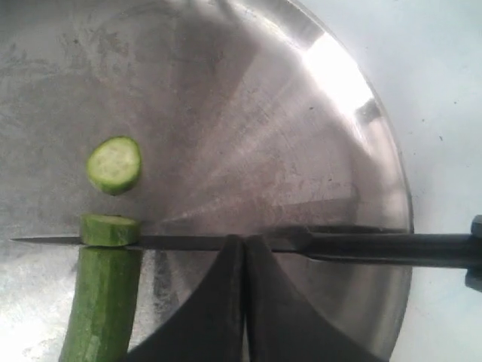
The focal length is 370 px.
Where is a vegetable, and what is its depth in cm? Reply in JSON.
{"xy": [102, 302], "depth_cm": 12.7}
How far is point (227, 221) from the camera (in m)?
0.171
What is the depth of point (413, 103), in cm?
22.4
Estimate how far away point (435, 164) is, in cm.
22.1
